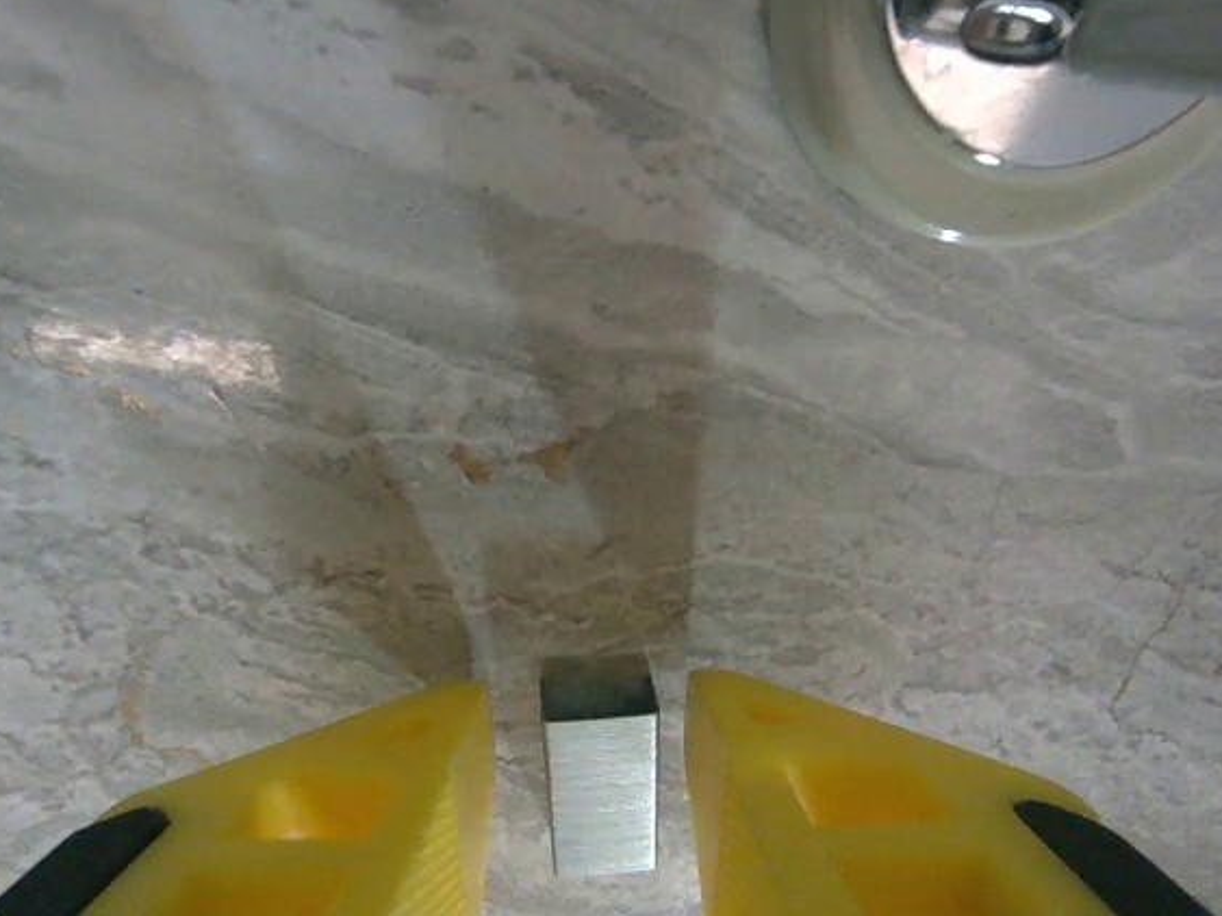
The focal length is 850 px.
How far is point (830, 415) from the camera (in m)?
0.080
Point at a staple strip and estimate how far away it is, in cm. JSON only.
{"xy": [600, 797], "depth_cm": 9.6}
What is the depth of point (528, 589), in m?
0.087
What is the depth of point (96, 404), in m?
0.075
